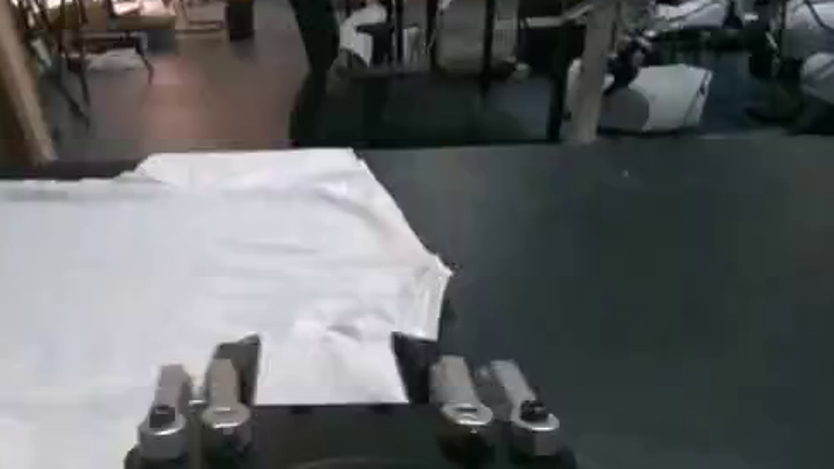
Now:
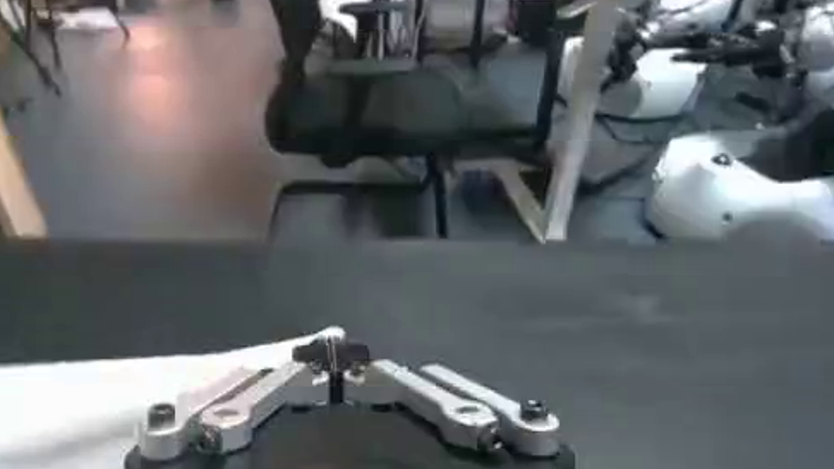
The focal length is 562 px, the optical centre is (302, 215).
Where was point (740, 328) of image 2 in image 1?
[702, 179]
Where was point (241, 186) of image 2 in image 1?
hidden
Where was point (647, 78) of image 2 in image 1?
[650, 90]
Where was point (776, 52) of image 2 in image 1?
[762, 40]
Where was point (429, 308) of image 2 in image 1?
[450, 178]
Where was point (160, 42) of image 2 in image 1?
[183, 77]
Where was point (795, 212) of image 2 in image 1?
hidden
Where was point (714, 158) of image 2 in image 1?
hidden
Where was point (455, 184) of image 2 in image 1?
hidden
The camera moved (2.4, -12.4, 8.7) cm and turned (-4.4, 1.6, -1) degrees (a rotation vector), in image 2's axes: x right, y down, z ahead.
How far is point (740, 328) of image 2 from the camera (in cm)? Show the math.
Same point in image 1: (702, 179)
Lens distortion: small
Without the rotation = (702, 179) rotated by (4.4, -1.6, 1) degrees = (683, 143)
Shift in y = 143 - 328 = -185 px
Pixels from centre = 143 - 215 = -72 px
Depth = (focal length * move down - pixels from centre * move ahead) / shift = (562 * (-12.4) - (-72) * 8.7) / (-185) = (-6968.8 - (-626.4)) / (-185) = -6342.4 / (-185) = 34.3 cm
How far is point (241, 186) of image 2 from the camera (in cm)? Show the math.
Same point in image 1: hidden, so can't triangulate
Depth by eye ≈ 225.0 cm
